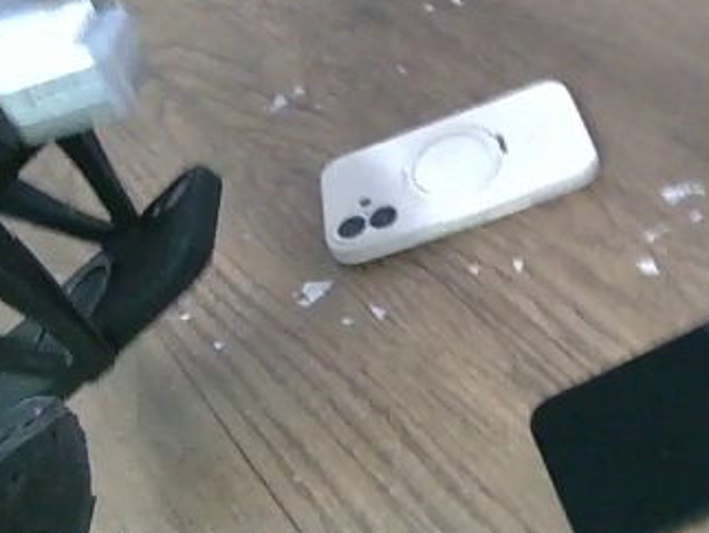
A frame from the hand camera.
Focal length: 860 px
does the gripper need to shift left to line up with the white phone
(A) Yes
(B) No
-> (B) No
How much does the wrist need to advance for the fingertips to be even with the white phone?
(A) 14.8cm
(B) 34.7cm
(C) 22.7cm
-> (B) 34.7cm
